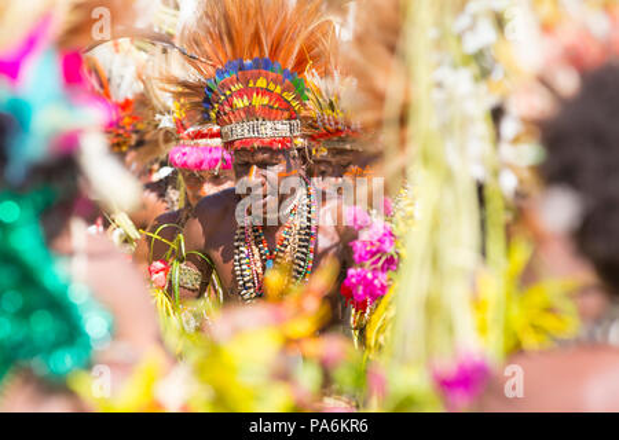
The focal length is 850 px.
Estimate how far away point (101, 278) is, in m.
1.52
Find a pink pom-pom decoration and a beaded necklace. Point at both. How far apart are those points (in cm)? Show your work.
Pink pom-pom decoration: pixel (200, 158), depth ≈ 302.1 cm
Beaded necklace: pixel (284, 250), depth ≈ 247.5 cm
Gap in the image plane ≈ 43.8 cm
Depth gap = 302.1 - 247.5 = 54.6 cm
Total distance = sqrt(gap in the image plane^2 + depth gap^2) = sqrt(43.8^2 + 54.6^2) = 70.0 cm
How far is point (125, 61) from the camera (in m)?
3.33
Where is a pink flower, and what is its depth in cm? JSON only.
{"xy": [462, 381], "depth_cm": 146.8}
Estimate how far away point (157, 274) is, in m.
2.73
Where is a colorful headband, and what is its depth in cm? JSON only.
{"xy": [256, 103], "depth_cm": 243.4}
